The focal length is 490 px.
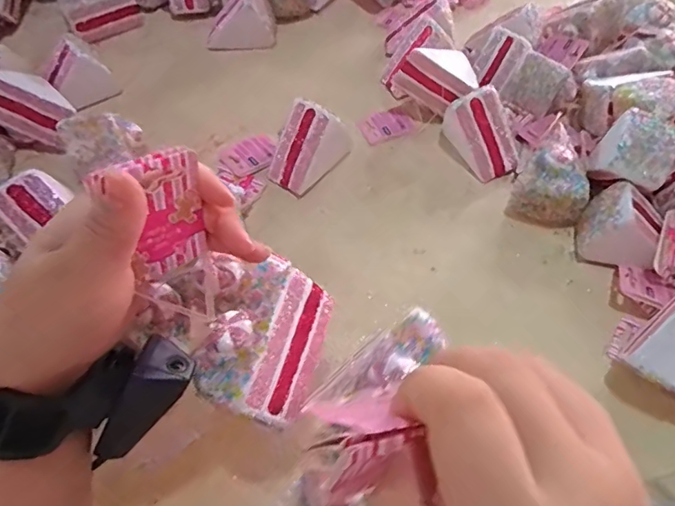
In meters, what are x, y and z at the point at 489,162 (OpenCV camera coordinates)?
(0.160, -0.096, 0.498)

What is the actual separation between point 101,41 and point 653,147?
0.683 meters

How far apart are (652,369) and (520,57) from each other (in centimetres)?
36.5

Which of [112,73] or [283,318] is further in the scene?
[112,73]

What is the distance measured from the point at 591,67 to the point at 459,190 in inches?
9.04

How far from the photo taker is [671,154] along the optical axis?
40.3 centimetres

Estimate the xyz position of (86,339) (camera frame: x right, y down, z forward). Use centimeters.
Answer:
(-10.8, 3.8, 22.4)

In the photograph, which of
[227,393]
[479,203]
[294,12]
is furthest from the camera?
[294,12]

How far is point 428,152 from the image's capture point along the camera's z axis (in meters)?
0.539

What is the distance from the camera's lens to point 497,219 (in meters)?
0.479

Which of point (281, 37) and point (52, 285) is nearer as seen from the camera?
point (52, 285)

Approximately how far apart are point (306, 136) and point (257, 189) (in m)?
0.075

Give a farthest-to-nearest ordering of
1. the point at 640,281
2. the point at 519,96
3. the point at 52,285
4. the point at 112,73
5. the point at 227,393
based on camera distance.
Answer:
1. the point at 112,73
2. the point at 519,96
3. the point at 640,281
4. the point at 227,393
5. the point at 52,285

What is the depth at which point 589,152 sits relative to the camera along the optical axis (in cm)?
47.2

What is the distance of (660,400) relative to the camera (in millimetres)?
366

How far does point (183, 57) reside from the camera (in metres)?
0.659

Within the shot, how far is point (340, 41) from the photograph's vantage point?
66.8cm

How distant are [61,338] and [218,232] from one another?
0.081m

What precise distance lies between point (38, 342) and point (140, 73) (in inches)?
20.11

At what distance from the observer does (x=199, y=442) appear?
1.251 feet

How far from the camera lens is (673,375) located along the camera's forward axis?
0.324 m

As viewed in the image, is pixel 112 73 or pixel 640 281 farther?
pixel 112 73

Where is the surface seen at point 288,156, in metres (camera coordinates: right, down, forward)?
(-0.049, -0.100, 0.509)
